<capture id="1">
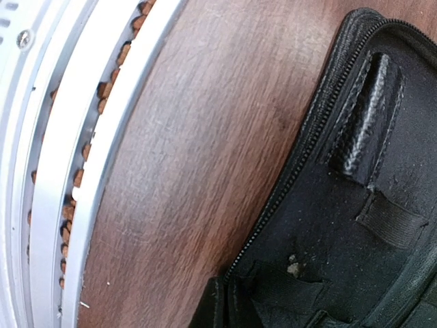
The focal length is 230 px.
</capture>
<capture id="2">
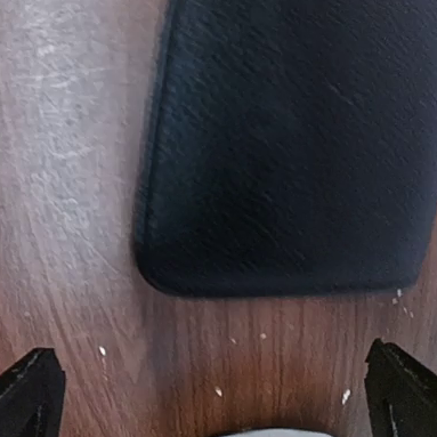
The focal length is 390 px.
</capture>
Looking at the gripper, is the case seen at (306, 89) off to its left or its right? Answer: right
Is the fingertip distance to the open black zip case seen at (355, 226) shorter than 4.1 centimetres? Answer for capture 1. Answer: no
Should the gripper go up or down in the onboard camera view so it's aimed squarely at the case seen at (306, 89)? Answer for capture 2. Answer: up
